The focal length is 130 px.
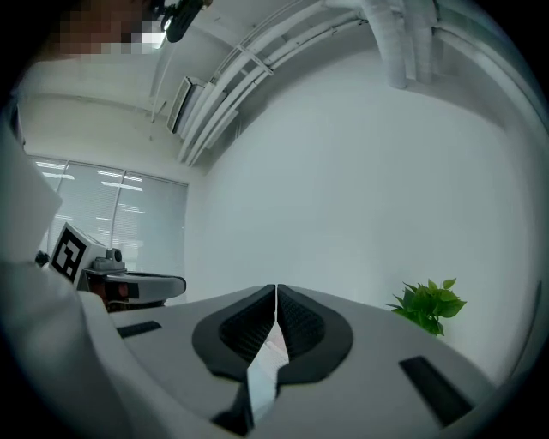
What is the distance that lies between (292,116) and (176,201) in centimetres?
199.6

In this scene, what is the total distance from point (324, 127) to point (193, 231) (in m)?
2.140

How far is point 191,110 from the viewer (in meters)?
1.213

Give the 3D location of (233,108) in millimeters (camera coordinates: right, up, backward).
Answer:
(-465, 1261, -1197)

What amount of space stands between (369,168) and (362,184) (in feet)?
0.304

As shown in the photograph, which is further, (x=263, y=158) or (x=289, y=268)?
(x=263, y=158)

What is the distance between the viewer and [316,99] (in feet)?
2.547

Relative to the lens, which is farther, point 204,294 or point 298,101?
point 204,294

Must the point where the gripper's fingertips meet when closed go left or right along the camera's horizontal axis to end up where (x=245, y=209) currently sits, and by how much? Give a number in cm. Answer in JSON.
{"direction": "left", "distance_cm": 25.1}

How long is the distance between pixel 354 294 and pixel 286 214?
594mm

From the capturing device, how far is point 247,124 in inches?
56.75

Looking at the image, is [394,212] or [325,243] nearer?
[394,212]

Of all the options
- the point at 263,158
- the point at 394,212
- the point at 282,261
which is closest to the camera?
the point at 394,212

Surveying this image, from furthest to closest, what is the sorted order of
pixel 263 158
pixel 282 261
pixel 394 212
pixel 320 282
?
pixel 263 158
pixel 282 261
pixel 320 282
pixel 394 212

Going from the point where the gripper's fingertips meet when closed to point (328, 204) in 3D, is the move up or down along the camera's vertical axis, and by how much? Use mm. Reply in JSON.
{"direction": "up", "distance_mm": 125}

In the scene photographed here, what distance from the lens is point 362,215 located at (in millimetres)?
543

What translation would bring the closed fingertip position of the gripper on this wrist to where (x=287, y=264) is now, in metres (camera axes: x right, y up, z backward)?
(0.093, -0.243, -0.683)

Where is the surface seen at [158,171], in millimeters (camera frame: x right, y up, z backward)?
(-1874, 758, -1618)

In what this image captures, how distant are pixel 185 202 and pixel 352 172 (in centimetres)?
225.3

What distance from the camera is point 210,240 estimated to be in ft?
5.331

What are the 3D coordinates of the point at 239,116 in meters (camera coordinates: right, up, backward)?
(-0.534, 1.583, -1.680)

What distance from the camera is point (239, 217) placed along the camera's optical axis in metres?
1.208

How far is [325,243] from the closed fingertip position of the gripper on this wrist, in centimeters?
61.7

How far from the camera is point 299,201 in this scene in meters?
0.790

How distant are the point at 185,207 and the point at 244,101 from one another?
6.454ft

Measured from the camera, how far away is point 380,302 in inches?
16.65

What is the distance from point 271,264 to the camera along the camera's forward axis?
876 mm
